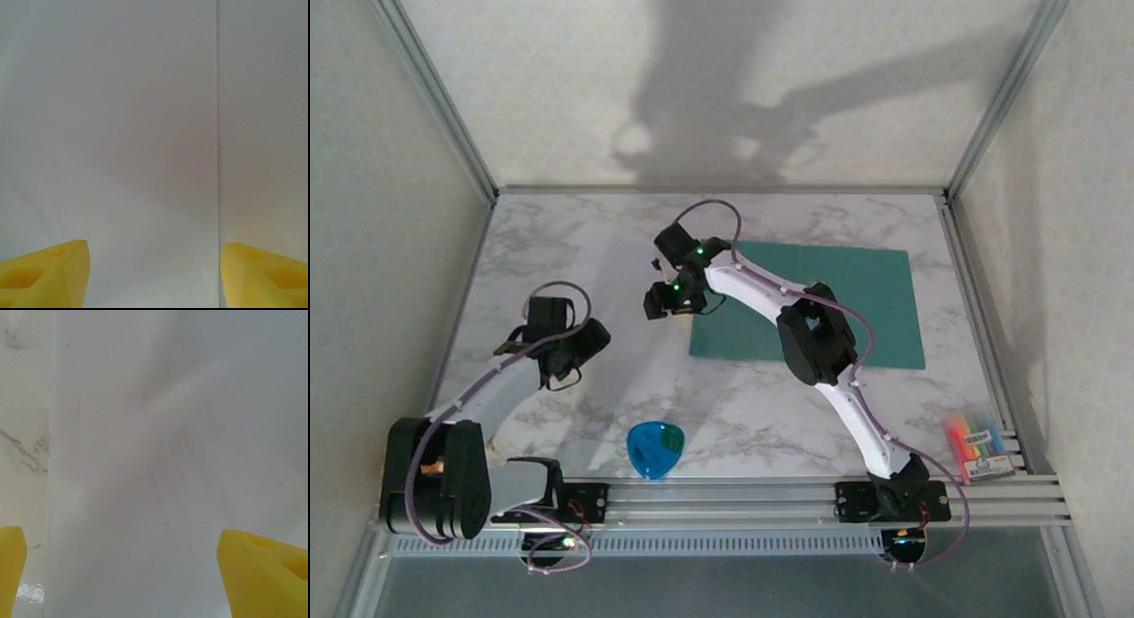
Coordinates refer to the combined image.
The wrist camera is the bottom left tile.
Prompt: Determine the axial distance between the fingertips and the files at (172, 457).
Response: Roughly 2.2 in

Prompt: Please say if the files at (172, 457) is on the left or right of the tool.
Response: Right

